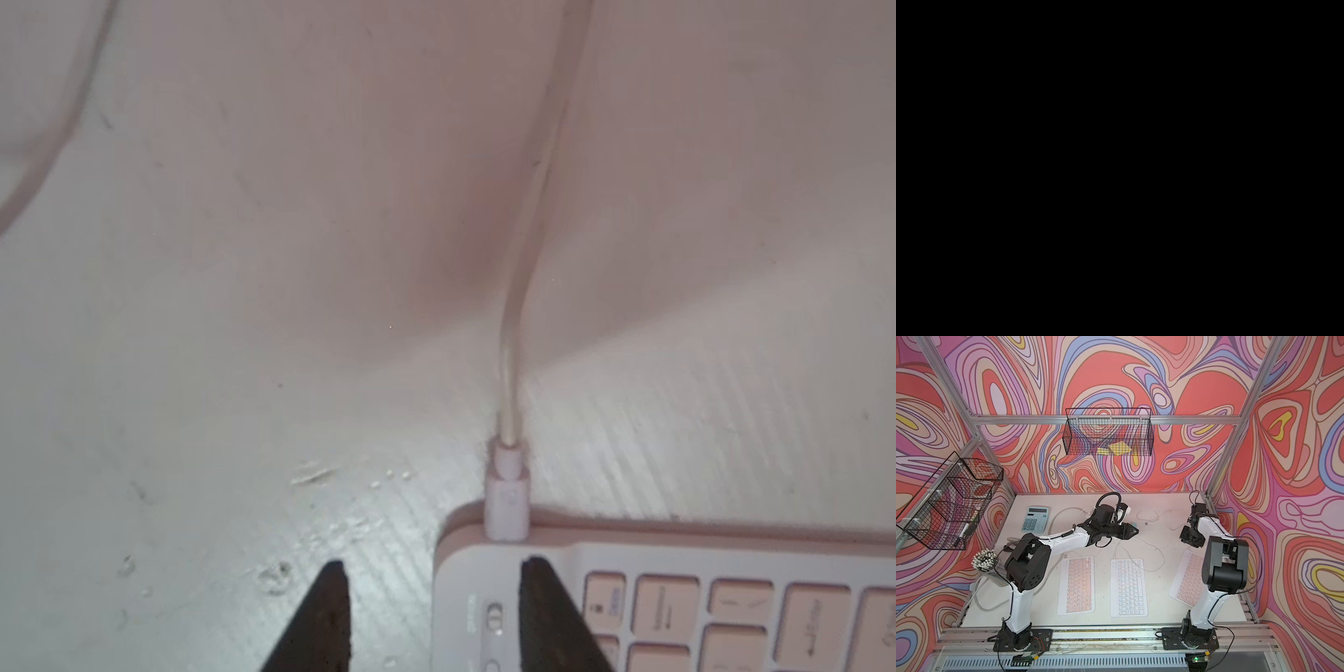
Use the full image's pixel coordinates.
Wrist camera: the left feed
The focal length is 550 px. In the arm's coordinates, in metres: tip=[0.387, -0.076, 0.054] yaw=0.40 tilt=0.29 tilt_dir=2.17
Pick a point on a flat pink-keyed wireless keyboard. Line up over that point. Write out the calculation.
Flat pink-keyed wireless keyboard: pixel (788, 635)
Going straight down, the gripper lands at: (454, 468)
Error right in the image: about 0.082 m
Error up in the image: about -0.037 m
Image right, in the arm's axes = (cos(yaw), sin(yaw)) = (cos(0.40), sin(0.40)) = (0.921, 0.389)
Image up, in the arm's axes = (-sin(yaw), cos(yaw)) = (-0.389, 0.921)
Move = error right * image right + error up * image up = 0.082 * (0.921, 0.389) + (-0.037) * (-0.389, 0.921) = (0.090, -0.002) m
Target = tip + move = (0.387, -0.076) + (0.090, -0.002) = (0.477, -0.078) m
Length of the move = sqrt(0.090^2 + (-0.002)^2) = 0.090 m
Lined up before the move (within 0.02 m)? 0.090 >= 0.02, so no
